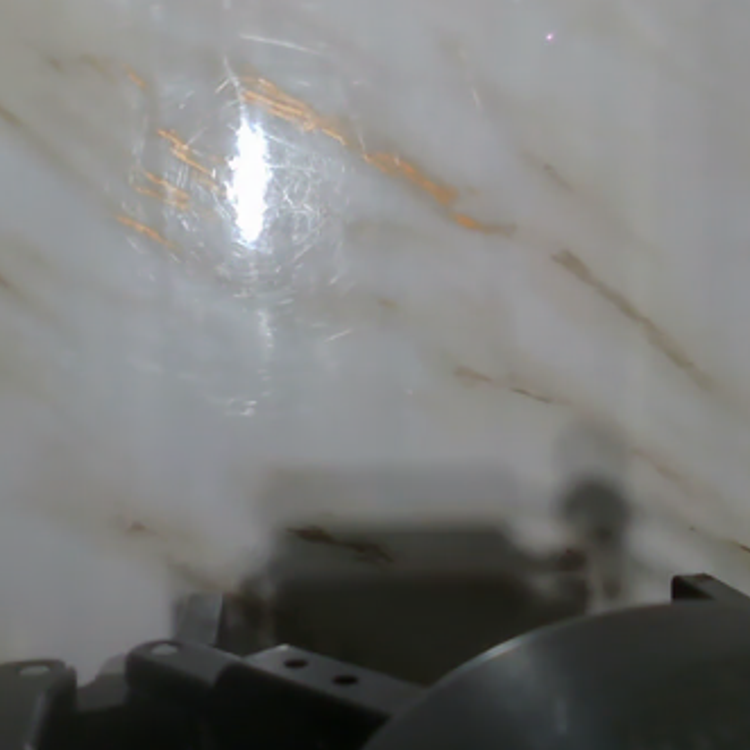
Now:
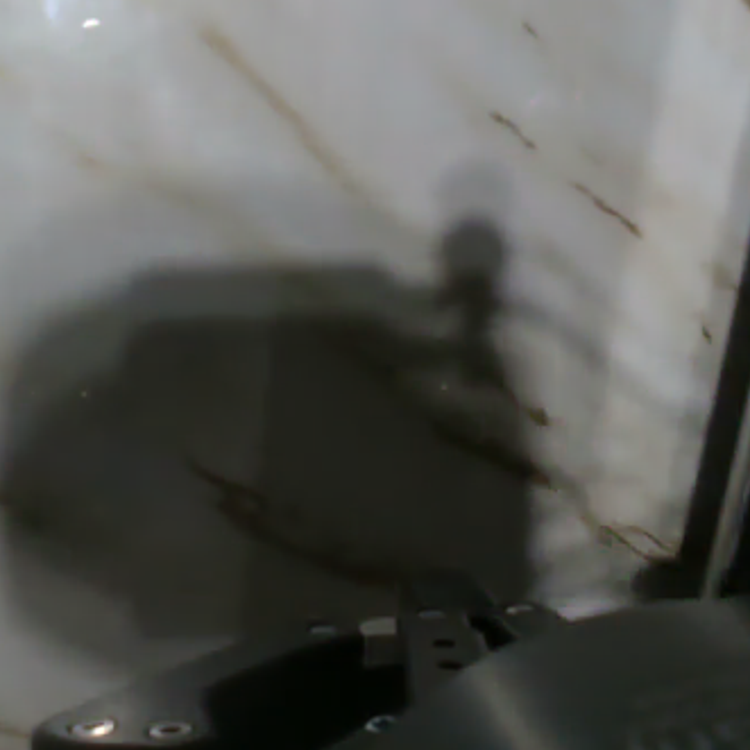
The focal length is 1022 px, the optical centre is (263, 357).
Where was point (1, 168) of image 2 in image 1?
[394, 387]
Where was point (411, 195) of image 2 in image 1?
out of view
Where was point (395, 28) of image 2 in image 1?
[733, 243]
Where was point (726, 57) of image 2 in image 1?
out of view
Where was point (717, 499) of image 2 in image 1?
out of view
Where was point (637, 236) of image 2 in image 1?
out of view
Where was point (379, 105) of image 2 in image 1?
[724, 310]
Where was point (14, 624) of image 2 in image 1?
out of view
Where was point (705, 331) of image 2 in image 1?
out of view
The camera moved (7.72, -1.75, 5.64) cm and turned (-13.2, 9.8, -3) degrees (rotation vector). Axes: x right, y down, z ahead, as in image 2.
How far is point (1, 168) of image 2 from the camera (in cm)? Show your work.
Same point in image 1: (394, 387)
Lens distortion: small
Without the rotation = (394, 387) rotated by (13.2, -9.8, 3) degrees = (223, 151)
Shift in x = 223 - 1 = 222 px
Pixels from centre = 223 - 263 = -40 px
Depth = (focal length · move right - pixels from centre · move ahead) / shift = (1022 · 7.72 - (-40) · 5.64) / 222 = (7889.84 - (-225.6)) / 222 = 8115.44 / 222 = 36.6 cm
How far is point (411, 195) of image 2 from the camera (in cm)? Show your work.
Same point in image 1: out of view, so can't triangulate
Depth by eye ≈ 39.3 cm
